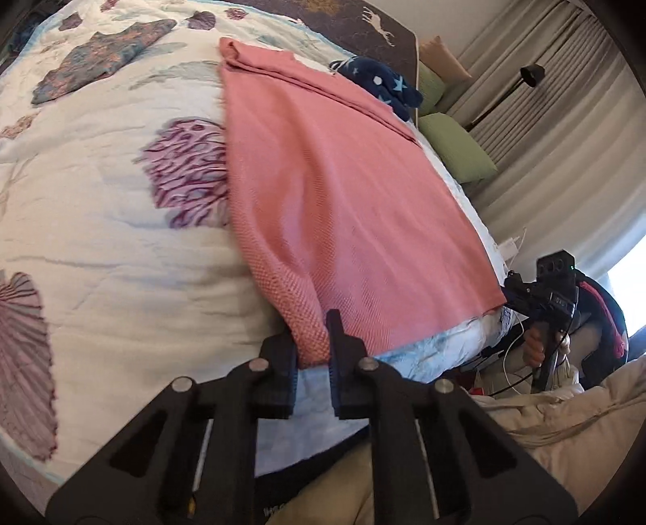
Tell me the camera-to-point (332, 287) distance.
around 135 mm
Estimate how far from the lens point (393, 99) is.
around 543 mm
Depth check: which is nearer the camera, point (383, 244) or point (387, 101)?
point (383, 244)
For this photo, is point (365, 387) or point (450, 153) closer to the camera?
point (365, 387)
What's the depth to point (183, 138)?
around 145 mm
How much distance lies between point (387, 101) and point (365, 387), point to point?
around 672 mm
